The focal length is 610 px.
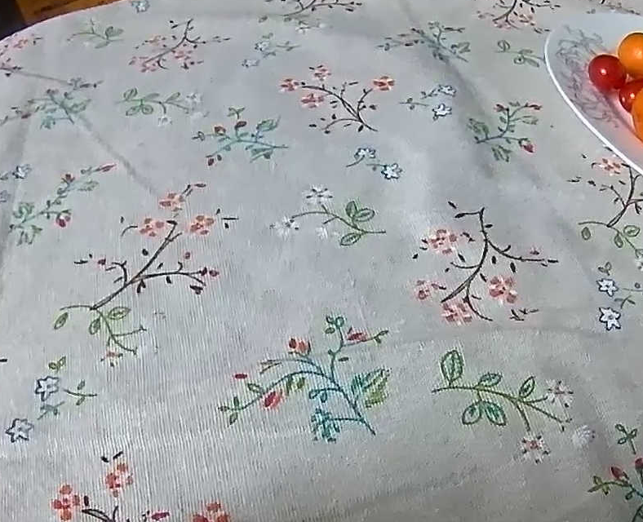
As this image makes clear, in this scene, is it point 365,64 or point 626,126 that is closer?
point 626,126

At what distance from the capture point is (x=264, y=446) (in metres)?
0.172

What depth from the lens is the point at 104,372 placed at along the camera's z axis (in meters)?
0.190

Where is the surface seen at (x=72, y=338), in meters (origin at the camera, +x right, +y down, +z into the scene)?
(-0.087, 0.024, 0.200)

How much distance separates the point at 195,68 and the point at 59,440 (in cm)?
21.2

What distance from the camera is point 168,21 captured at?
34.6cm

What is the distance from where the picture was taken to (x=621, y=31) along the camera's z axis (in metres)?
0.325

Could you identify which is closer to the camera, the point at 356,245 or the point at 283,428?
the point at 283,428

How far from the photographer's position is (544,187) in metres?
0.245

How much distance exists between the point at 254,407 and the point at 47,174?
160 mm

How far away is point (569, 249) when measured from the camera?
223mm

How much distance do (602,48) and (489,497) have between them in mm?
271

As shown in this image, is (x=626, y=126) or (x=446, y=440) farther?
(x=626, y=126)

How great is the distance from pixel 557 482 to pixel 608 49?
261 mm

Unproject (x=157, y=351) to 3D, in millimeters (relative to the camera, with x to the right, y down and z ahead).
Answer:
(-54, 29, 195)

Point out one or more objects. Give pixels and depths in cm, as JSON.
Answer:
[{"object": "bench", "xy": [208, 246], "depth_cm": 22.6}]

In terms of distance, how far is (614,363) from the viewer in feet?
0.619

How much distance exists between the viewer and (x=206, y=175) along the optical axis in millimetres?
252
